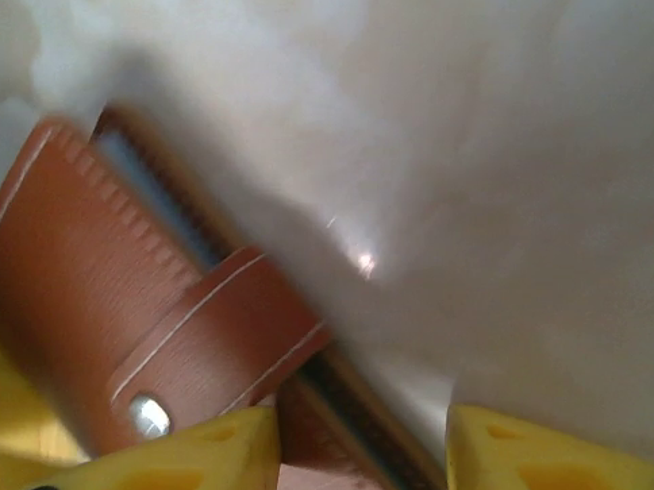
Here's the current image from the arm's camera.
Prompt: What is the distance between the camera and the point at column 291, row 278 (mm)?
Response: 102 millimeters

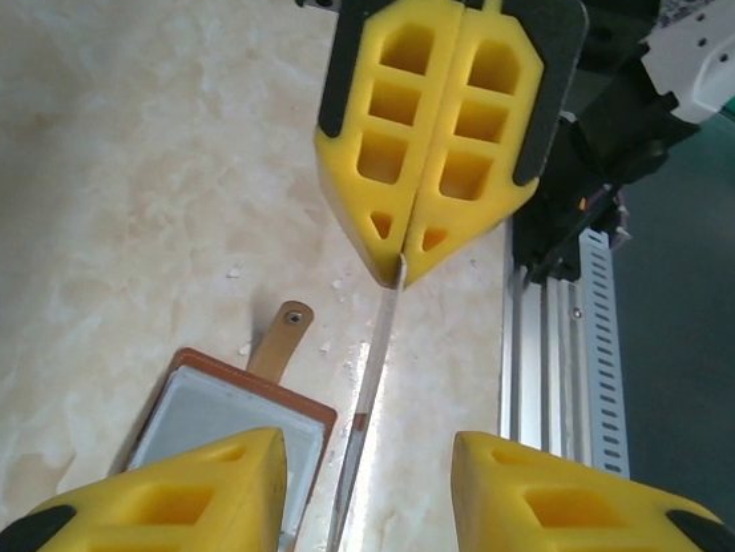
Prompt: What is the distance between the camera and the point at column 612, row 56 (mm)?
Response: 148 millimeters

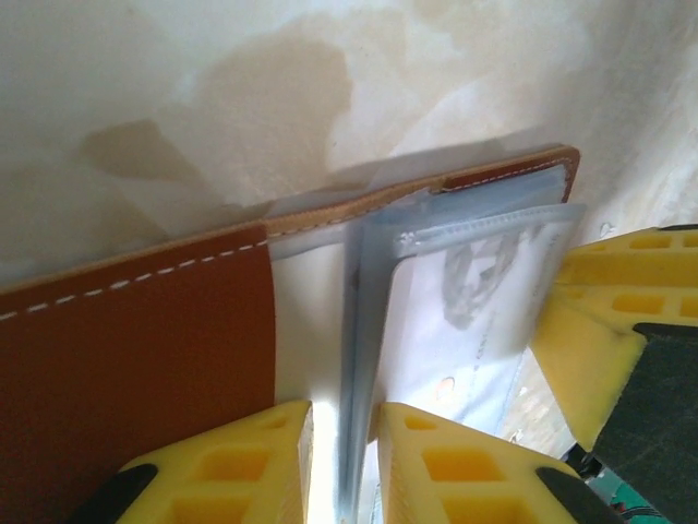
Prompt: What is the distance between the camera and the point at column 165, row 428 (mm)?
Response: 69 millimeters

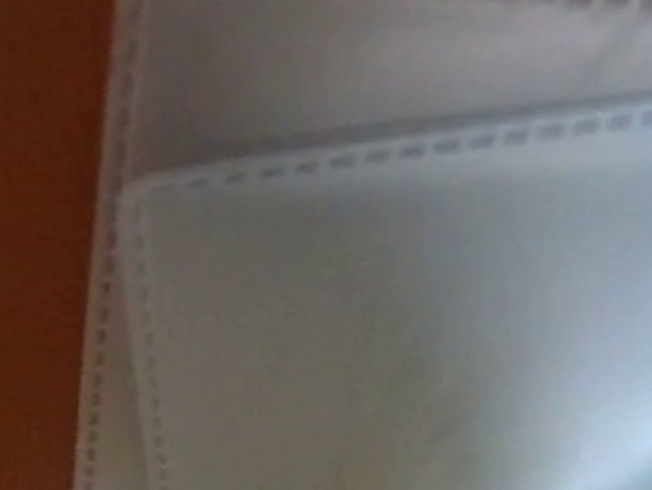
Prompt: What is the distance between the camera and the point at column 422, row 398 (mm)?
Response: 78 millimeters

